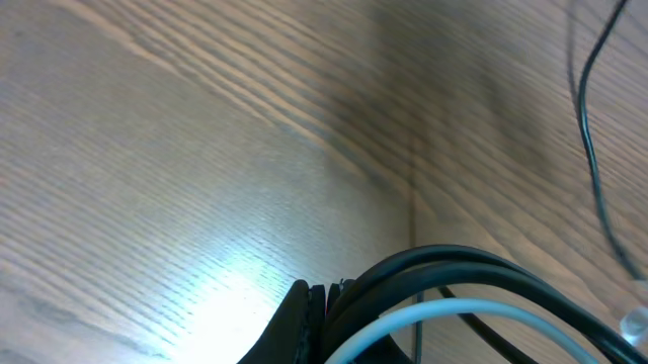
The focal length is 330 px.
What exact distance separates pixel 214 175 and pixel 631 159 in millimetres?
328

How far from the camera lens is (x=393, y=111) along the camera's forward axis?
0.252 m

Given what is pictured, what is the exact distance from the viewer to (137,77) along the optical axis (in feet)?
0.797

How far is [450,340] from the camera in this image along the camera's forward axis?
9.86 inches

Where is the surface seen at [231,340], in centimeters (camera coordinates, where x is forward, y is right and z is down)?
(24.3, -7.1, 11.7)

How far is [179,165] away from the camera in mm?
243

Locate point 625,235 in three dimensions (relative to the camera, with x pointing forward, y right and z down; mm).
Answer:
(259, 238, 42)

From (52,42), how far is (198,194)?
15.6 cm

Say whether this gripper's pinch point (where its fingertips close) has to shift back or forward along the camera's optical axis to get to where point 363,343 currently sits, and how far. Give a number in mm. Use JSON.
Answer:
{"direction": "back", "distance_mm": 36}

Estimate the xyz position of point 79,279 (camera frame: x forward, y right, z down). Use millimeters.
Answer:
(238, -181, 71)

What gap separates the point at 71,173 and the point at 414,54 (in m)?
0.272

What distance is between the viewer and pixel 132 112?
0.242 m

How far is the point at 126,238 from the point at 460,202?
25.2cm

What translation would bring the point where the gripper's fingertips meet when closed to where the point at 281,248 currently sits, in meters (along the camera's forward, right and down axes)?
(0.151, -0.032, 0.015)

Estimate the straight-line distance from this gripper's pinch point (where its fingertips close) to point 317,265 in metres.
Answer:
0.154

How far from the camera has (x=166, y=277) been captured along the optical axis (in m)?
0.241

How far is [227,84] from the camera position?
24.6cm

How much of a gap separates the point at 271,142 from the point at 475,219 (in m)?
0.167

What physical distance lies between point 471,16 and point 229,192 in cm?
23.2

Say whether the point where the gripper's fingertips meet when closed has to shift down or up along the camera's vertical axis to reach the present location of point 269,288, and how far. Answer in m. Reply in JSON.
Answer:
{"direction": "down", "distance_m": 0.046}

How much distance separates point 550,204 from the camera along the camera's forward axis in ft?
0.841

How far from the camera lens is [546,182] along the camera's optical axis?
257 millimetres
